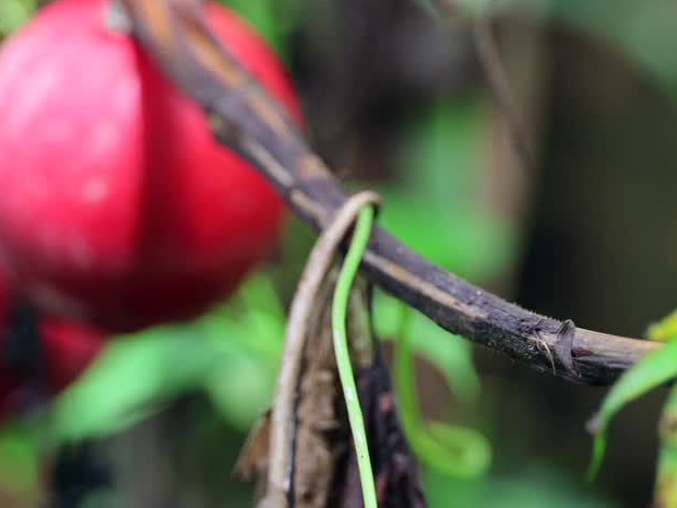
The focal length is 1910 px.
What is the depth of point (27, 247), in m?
0.354
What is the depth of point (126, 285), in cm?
35.3
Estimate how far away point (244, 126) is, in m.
0.298
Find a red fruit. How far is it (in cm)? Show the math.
Position in the image: (117, 170)
Opposite edges: (21, 31), (205, 308)
Size in the image = √((205 − 21)² + (308 − 31)²) = 333 px
True size ≈ 6.2 cm
Distance from the camera = focal length × true size ÷ size in the image = 1910 × 6.2 ÷ 333 = 35.6 cm
